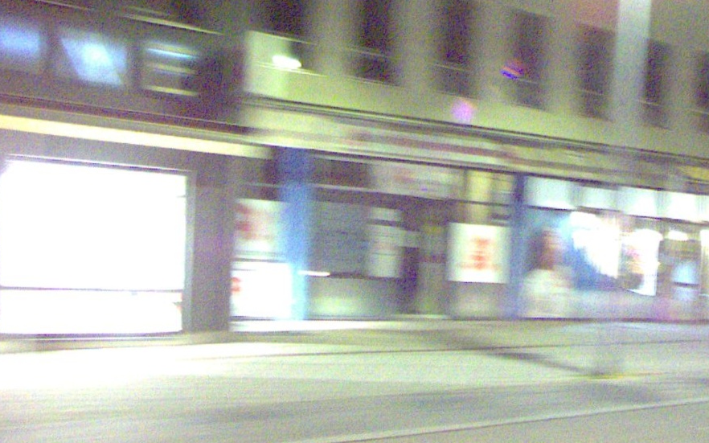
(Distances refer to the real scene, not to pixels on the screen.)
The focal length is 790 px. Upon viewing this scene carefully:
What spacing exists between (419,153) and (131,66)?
19.1ft

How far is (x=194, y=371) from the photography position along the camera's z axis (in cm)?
889

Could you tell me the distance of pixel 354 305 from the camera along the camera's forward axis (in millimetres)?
14707

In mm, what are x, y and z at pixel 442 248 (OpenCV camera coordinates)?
(1735, 501, 15580)

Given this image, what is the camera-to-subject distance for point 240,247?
11.7 m

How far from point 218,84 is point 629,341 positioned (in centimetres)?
775

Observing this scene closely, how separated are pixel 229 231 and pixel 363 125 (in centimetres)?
377

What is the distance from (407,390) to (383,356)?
2.30 metres

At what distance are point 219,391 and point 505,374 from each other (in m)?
3.59

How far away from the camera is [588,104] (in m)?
17.6

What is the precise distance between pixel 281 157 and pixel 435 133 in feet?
9.88

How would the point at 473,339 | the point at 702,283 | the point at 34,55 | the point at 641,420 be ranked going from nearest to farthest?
the point at 641,420, the point at 34,55, the point at 473,339, the point at 702,283

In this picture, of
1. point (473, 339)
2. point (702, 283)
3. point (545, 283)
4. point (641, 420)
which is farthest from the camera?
point (702, 283)

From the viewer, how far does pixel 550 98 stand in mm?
16348

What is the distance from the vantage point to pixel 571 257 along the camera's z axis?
17.0 m

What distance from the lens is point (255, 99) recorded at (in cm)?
1195

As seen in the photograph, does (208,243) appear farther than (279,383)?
Yes

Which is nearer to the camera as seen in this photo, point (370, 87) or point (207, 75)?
point (207, 75)

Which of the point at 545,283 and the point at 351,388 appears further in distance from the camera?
the point at 545,283

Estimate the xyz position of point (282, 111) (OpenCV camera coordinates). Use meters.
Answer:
(-1.24, -1.81, 13.68)

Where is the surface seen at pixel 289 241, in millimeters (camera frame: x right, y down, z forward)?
(-1135, 339, 13902)

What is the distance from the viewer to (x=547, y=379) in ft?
29.6

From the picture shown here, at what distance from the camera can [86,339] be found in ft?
35.1
